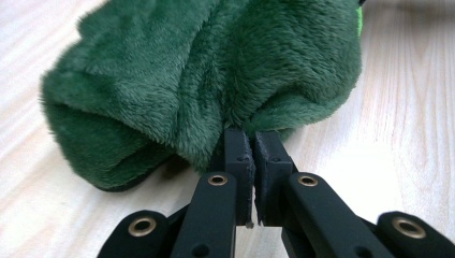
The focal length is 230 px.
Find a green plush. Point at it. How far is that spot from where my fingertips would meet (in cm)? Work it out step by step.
Where the fingertips would meet: at (247, 144), depth ≈ 11.4 cm
Green plush: at (204, 70), depth ≈ 9.9 cm
Forward = object depth - fingertip depth = 9.9 - 11.4 = -1.5 cm
Right of the fingertips ≈ -1.9 cm
Down from the fingertips ≈ -3.2 cm
Straight-line distance = sqrt(forward^2 + right^2 + down^2) = sqrt((-1.5)^2 + (-1.9)^2 + (-3.2)^2) = 4.0 cm
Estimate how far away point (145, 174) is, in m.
0.124
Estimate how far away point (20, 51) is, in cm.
18.3
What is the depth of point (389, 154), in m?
0.136
